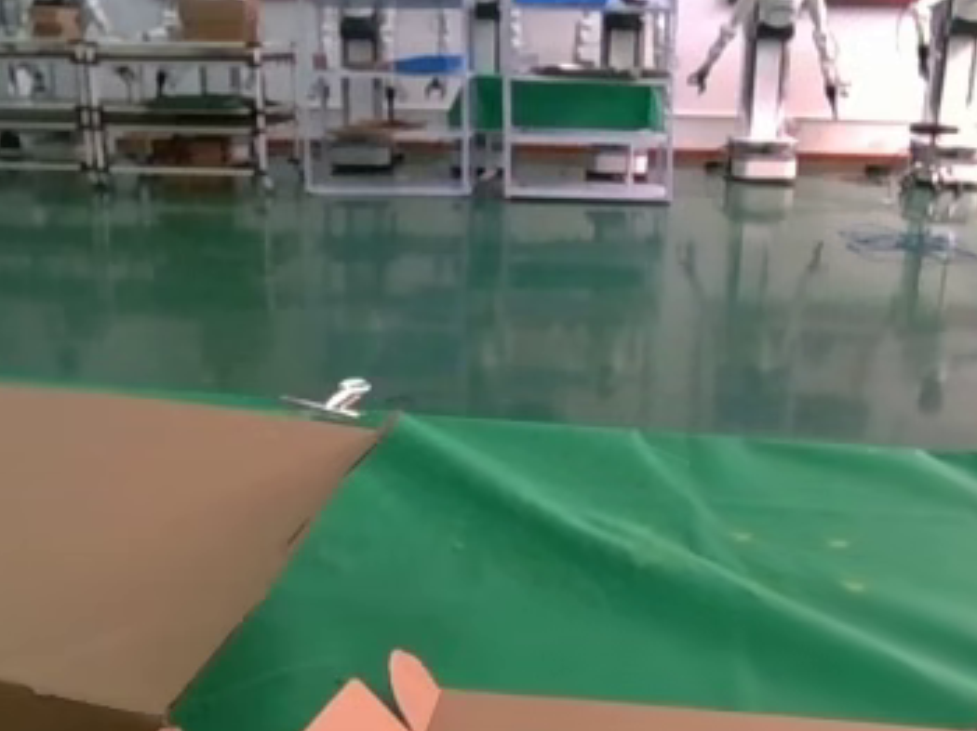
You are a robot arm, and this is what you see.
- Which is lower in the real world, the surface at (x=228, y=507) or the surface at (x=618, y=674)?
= surface at (x=618, y=674)
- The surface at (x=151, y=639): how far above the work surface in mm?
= 59
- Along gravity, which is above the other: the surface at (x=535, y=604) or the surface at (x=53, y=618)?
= surface at (x=53, y=618)
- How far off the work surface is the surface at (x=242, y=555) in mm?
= 68
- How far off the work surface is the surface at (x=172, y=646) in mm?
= 58
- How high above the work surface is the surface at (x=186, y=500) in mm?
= 73
